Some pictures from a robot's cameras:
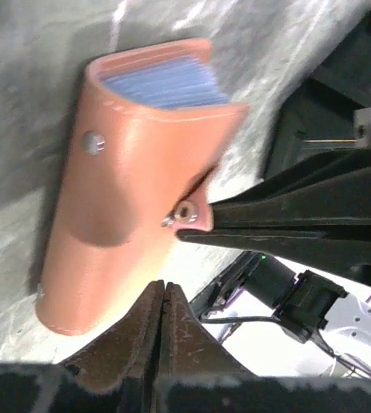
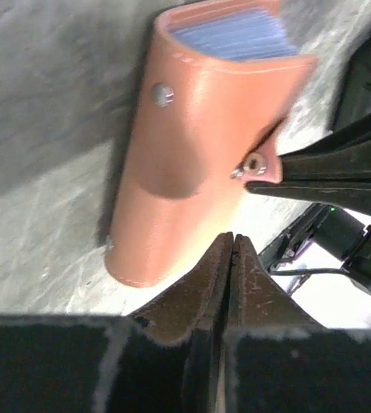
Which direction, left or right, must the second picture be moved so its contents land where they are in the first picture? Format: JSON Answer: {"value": "left"}
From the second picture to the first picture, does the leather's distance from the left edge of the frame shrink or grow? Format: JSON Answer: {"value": "shrink"}
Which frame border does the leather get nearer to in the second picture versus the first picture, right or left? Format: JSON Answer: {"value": "right"}
